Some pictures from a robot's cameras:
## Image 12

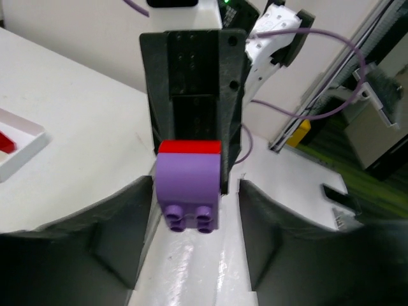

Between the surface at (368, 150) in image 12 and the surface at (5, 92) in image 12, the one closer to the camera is the surface at (5, 92) in image 12.
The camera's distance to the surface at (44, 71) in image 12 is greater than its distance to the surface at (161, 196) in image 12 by 61.1 cm.
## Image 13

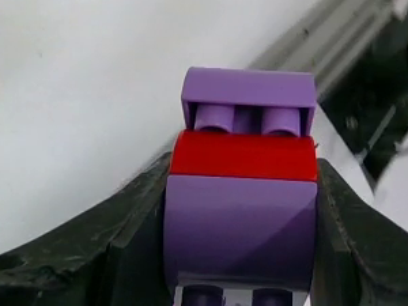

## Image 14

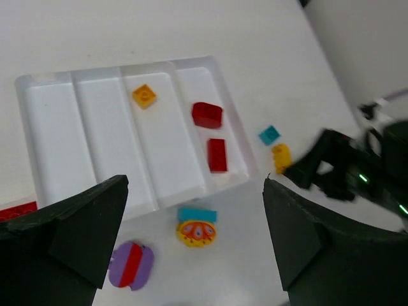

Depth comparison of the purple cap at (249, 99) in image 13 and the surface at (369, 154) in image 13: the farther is the surface at (369, 154) in image 13.
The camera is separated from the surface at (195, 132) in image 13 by 12.5 cm.
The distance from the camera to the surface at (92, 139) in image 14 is 42.4 cm.
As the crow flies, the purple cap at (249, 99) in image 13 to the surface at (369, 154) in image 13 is 46.7 cm.
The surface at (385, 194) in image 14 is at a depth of 31.2 cm.
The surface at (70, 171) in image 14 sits 39.9 cm from the camera.
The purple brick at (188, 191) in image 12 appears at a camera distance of 12.2 cm.
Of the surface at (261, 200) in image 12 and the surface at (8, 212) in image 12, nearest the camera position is the surface at (261, 200) in image 12.
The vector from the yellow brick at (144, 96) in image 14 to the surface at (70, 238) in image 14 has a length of 40.5 cm.
